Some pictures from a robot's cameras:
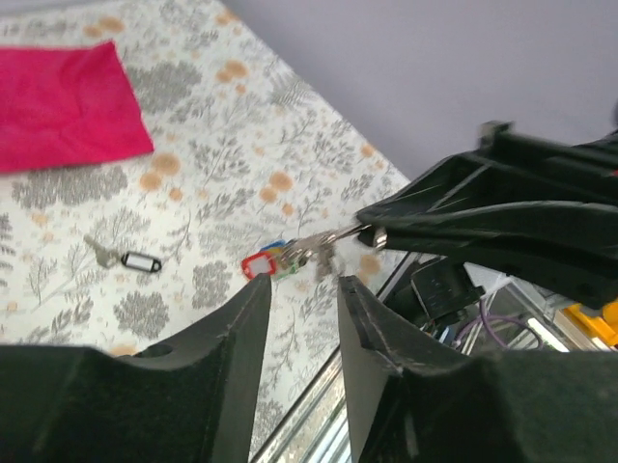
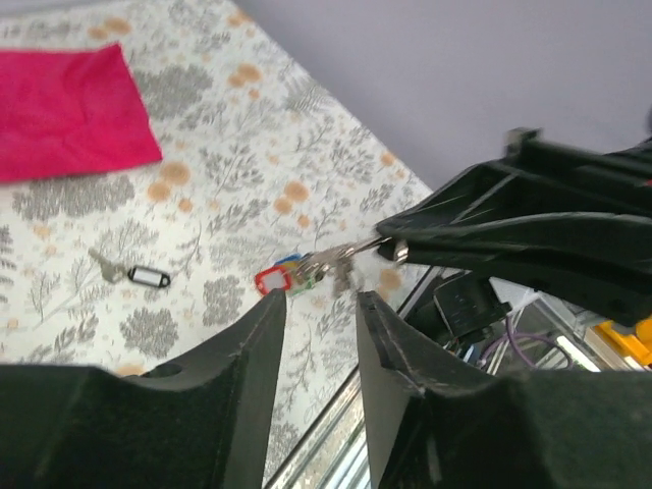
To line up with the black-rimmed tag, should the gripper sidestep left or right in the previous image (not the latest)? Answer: left
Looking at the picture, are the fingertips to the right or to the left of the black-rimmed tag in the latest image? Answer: right
